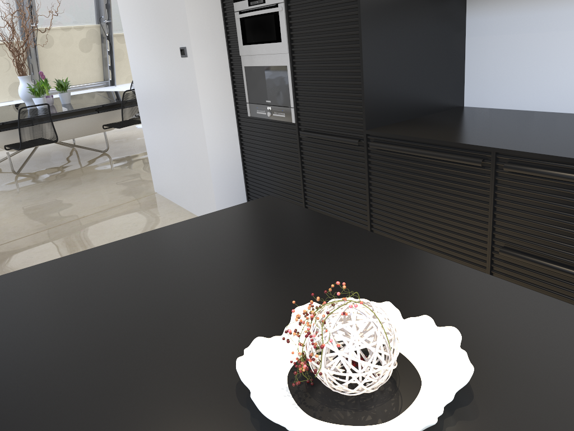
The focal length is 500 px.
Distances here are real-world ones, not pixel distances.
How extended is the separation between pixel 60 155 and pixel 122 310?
7207 millimetres

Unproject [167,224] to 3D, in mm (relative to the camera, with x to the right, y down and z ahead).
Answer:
(-990, 72, 4112)

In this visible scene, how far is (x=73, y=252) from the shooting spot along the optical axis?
147 inches

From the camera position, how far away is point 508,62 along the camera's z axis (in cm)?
273

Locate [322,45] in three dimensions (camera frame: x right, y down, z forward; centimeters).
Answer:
(19, -94, 275)

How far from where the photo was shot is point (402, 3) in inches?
101

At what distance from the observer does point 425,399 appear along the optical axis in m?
0.71

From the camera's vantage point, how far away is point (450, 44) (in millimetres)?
2847

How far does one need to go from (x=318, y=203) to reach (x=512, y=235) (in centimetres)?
135

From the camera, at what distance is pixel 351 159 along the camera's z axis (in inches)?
110

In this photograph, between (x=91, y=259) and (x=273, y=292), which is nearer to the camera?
(x=273, y=292)

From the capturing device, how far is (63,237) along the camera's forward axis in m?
4.07

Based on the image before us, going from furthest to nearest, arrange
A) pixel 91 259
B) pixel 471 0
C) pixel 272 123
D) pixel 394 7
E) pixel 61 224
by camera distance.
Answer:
1. pixel 61 224
2. pixel 272 123
3. pixel 471 0
4. pixel 394 7
5. pixel 91 259

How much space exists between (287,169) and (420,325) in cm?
259

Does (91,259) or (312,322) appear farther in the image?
(91,259)

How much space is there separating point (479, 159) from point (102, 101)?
5.90 meters

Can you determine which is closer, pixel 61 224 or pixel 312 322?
pixel 312 322

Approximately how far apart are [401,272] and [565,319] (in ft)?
1.08

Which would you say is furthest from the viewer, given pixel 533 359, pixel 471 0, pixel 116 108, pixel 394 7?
pixel 116 108

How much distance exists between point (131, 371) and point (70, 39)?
10.1 metres

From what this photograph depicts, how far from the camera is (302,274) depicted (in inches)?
44.3

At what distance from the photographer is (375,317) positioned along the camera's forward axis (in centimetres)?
79

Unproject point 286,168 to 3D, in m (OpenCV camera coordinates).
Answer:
(0.00, -0.32, 3.39)
